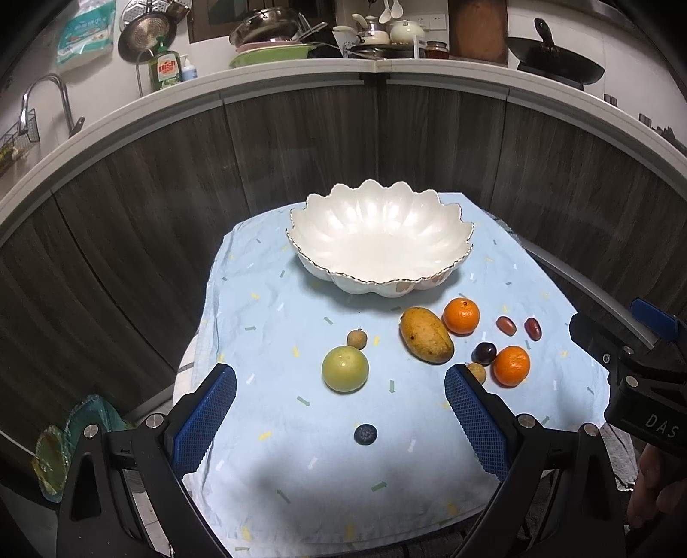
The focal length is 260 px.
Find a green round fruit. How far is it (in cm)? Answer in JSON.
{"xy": [344, 365], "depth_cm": 24.3}
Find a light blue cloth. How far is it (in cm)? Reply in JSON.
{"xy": [284, 481], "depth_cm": 19.3}
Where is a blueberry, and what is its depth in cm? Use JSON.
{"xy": [366, 432], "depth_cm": 21.8}
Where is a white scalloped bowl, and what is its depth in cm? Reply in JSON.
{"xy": [392, 241], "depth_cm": 43.9}
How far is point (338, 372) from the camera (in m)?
0.242
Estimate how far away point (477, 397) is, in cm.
7.9
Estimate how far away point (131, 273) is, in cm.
44.4
